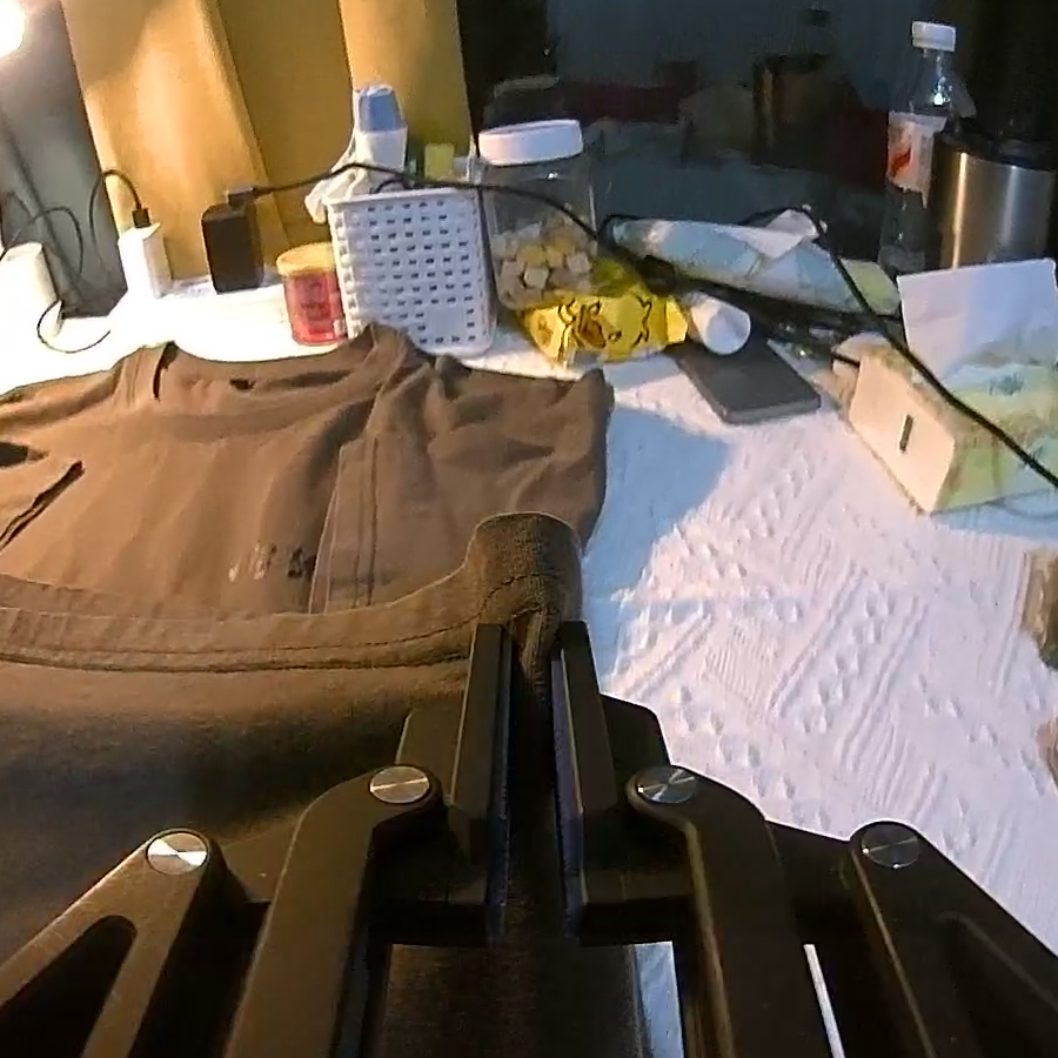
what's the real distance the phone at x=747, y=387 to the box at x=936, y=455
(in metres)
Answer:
0.131 metres
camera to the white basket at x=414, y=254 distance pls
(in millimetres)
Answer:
437 millimetres
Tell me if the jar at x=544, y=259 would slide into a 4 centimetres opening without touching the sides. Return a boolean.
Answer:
false
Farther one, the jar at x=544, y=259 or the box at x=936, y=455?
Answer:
the jar
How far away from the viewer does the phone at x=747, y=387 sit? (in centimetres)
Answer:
41.0 centimetres
